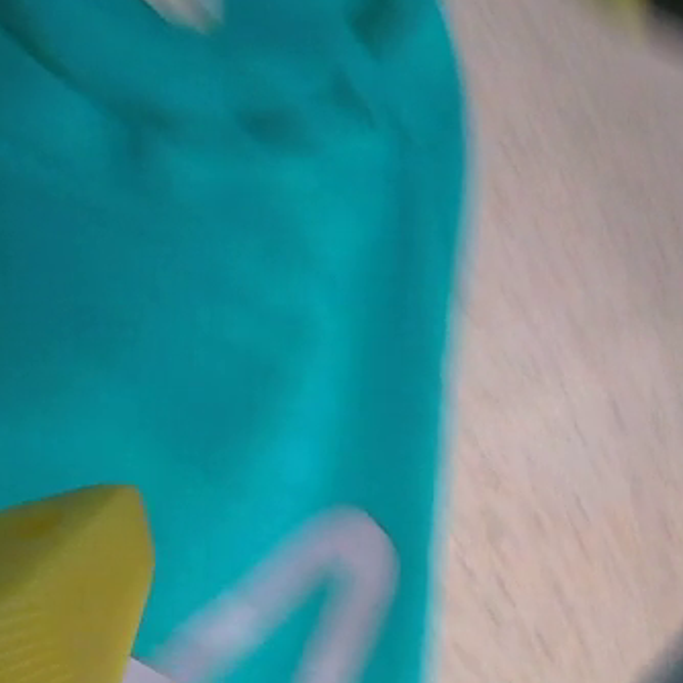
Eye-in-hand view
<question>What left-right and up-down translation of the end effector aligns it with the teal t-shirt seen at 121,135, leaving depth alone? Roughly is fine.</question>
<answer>That's 74 millimetres left and 11 millimetres up.</answer>
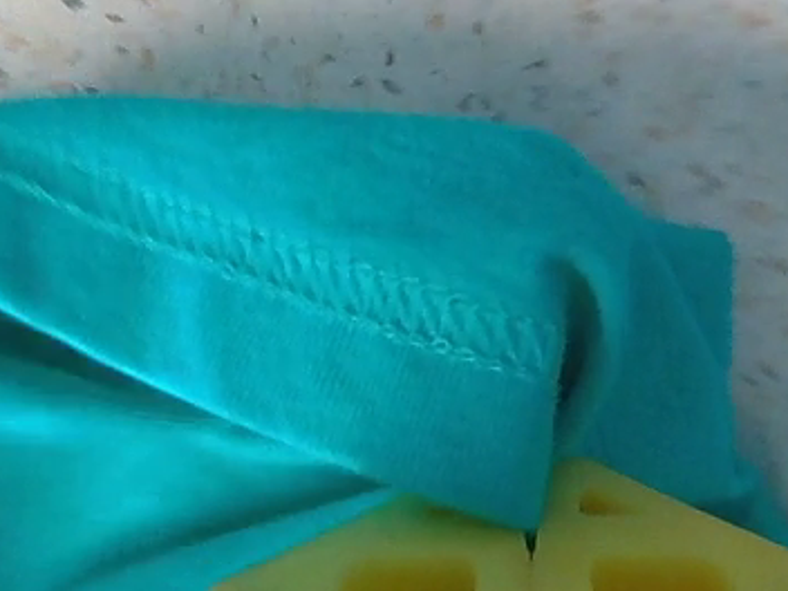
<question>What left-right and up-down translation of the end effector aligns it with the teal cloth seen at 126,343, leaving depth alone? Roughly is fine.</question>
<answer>That's 46 millimetres left and 11 millimetres up.</answer>
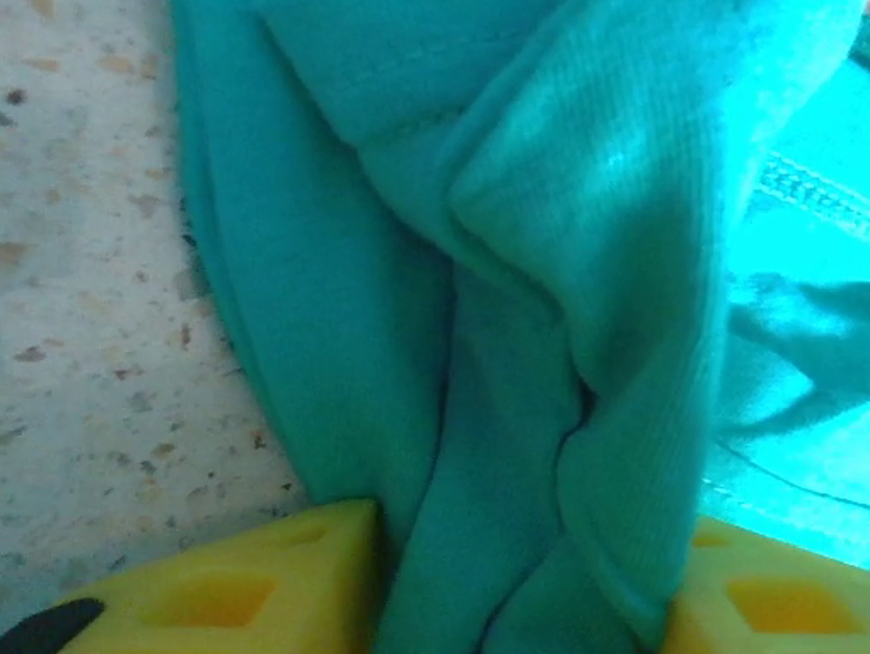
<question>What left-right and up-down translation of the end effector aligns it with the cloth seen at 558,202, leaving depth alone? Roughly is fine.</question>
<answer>That's 5 millimetres right and 51 millimetres up.</answer>
